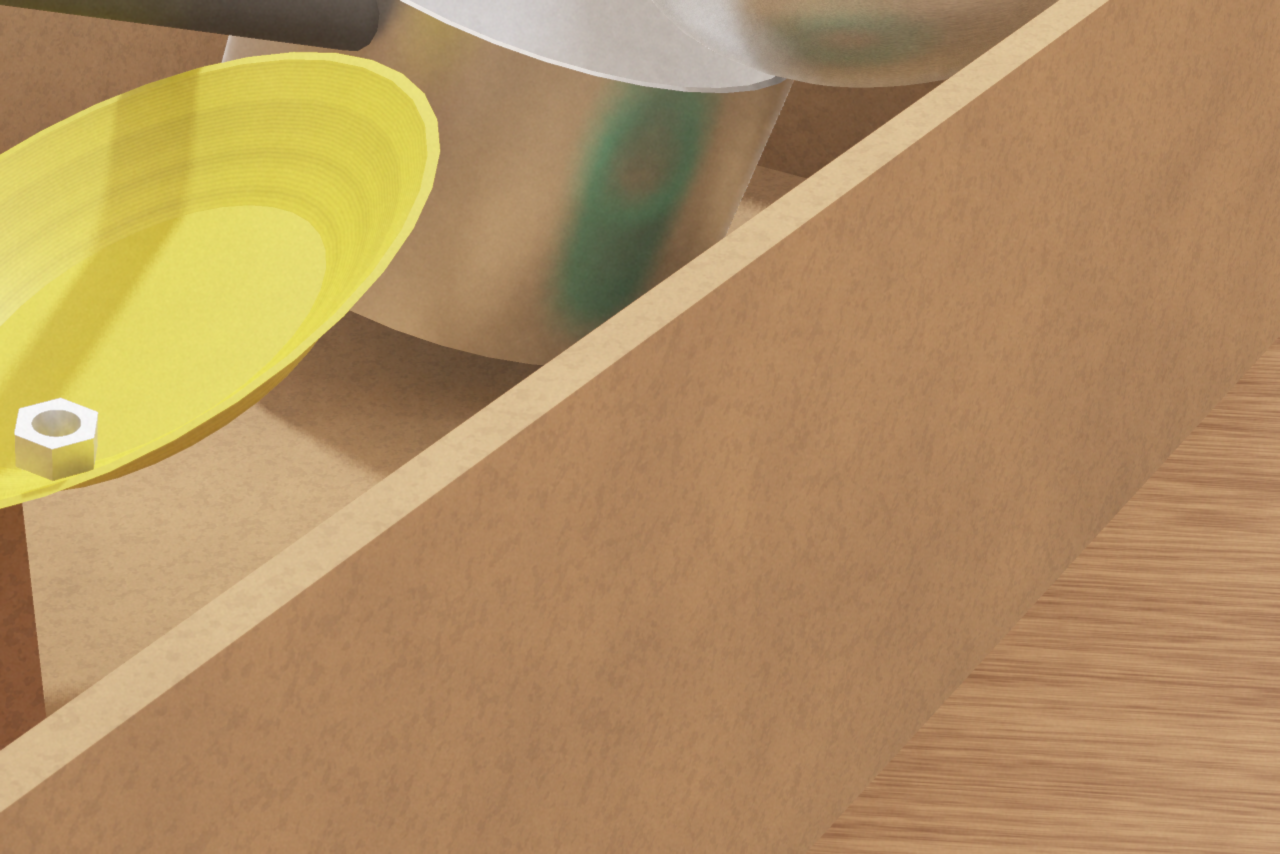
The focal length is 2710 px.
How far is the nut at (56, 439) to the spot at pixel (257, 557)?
They're about 0.187 m apart.
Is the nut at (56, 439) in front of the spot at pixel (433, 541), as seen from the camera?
No.
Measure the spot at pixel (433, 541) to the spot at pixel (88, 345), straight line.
I get 0.212 m.
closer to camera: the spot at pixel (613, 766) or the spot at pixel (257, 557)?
The spot at pixel (613, 766) sits closer.
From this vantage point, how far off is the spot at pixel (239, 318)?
About 0.621 m.
